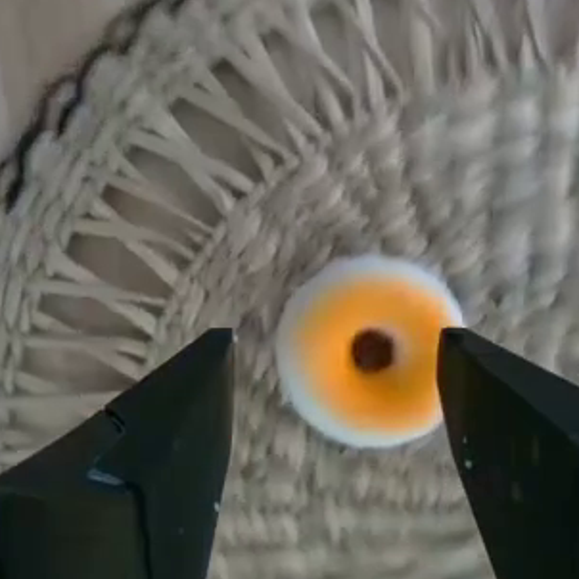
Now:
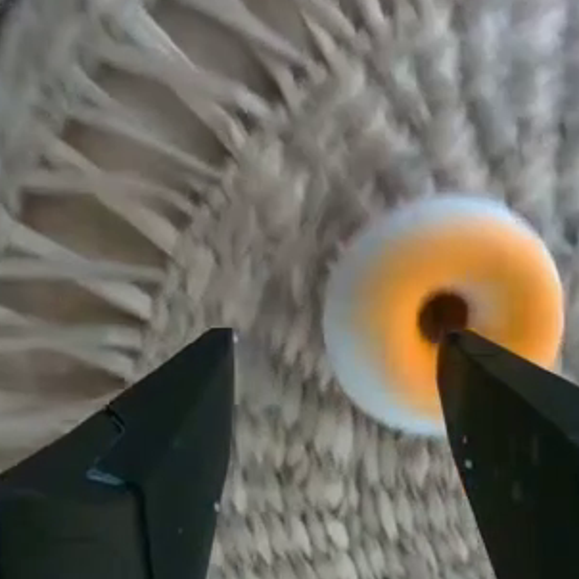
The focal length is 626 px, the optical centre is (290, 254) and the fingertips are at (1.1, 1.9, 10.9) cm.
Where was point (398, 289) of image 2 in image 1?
[335, 328]
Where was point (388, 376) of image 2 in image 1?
[328, 398]
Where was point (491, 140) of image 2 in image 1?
[429, 217]
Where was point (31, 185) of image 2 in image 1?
[78, 230]
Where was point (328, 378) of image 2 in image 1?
[286, 395]
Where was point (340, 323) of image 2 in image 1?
[289, 351]
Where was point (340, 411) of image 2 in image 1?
[295, 423]
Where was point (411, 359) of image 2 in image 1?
[346, 385]
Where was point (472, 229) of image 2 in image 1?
[394, 284]
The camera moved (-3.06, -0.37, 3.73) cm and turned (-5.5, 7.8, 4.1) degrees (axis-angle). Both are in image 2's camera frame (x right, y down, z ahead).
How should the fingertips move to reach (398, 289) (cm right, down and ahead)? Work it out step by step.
In image 1: (335, 328)
Lens distortion: small
With the camera's turn undone = (335, 328) rotated by (5.5, -7.8, -4.1) degrees = (253, 267)
Shift in x = 253 − 398 = -145 px
Pixels from centre = 253 − 290 = -37 px
Depth = (focal length × move right − pixels from centre × move ahead) ÷ shift = (626 × (-3.06) − (-37) × 3.73) ÷ (-145) = (-1915.56 − (-138.01)) ÷ (-145) = -1777.55 ÷ (-145) = 12.3 cm
Right of the camera = (x − centre x) × depth ÷ focal length = (398 − 290) × 12.3 ÷ 626 = 2.1 cm
Down from the camera = (y − centre y) × depth ÷ focal length = (289 − 254) × 12.3 ÷ 626 = 0.7 cm
Offset = (right, down, depth) − fingertips = (2.1, 0.7, 12.3) − (1.1, 1.9, 10.9) = (1.0, -1.2, 1.4) cm
If I closed now, would that point be between the fingertips? no
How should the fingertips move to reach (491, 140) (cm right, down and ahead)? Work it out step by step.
In image 1: (429, 217)
Lens distortion: small
With the camera's turn undone = (429, 217) rotated by (5.5, -7.8, -4.1) degrees = (338, 151)
Shift in x = 338 − 491 = -153 px
Pixels from centre = 338 − 290 = 48 px
Depth = (focal length × move right − pixels from centre × move ahead) ÷ shift = (626 × (-3.06) − 48 × 3.73) ÷ (-153) = (-1915.56 − 179.04) ÷ (-153) = -2094.6 ÷ (-153) = 13.7 cm
Right of the camera = (x − centre x) × depth ÷ focal length = (491 − 290) × 13.7 ÷ 626 = 4.4 cm
Down from the camera = (y − centre y) × depth ÷ focal length = (140 − 254) × 13.7 ÷ 626 = -2.5 cm
Offset = (right, down, depth) − fingertips = (4.4, -2.5, 13.7) − (1.1, 1.9, 10.9) = (3.3, -4.4, 2.8) cm
If I closed now, would that point be between the fingertips? no
